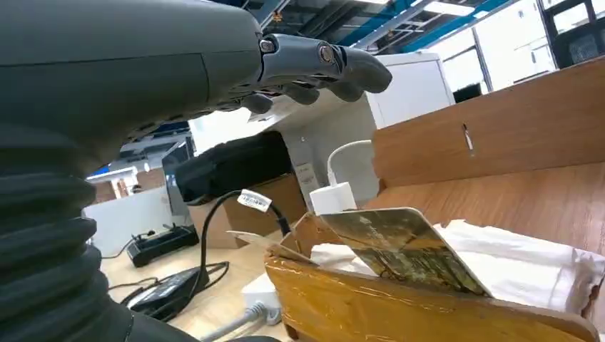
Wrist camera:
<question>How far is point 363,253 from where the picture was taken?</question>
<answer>About 14.0 centimetres.</answer>
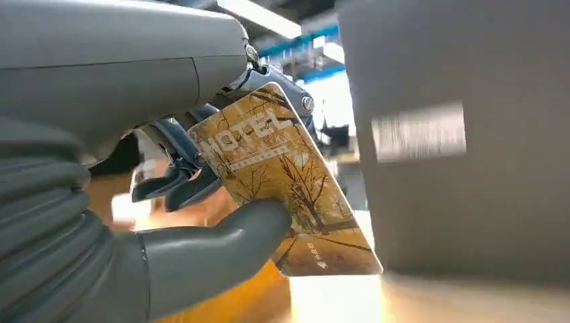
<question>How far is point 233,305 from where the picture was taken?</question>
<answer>About 22.7 centimetres.</answer>
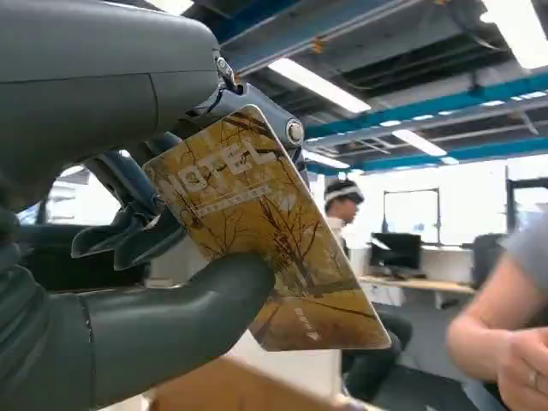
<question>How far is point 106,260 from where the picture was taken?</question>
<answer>About 66.7 centimetres.</answer>
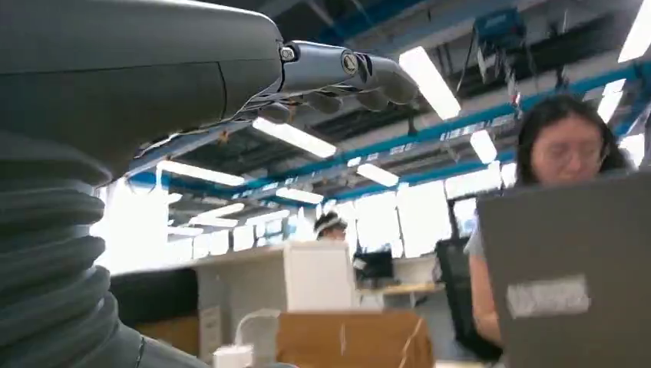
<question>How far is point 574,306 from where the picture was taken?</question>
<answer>About 31.6 centimetres.</answer>
